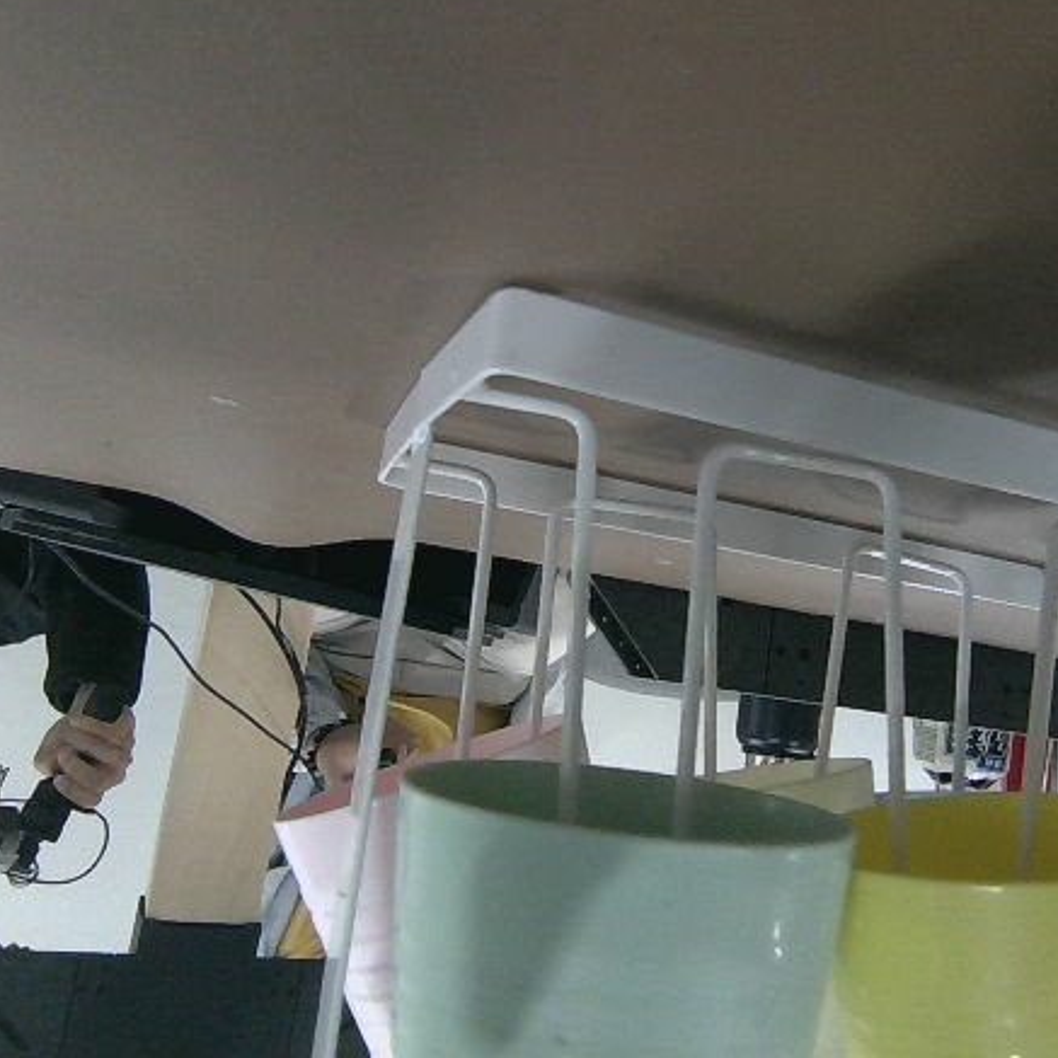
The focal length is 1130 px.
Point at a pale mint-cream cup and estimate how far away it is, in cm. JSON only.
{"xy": [606, 935], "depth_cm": 15.1}
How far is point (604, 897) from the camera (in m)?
0.151
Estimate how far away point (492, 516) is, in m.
0.283
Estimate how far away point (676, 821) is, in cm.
20.3
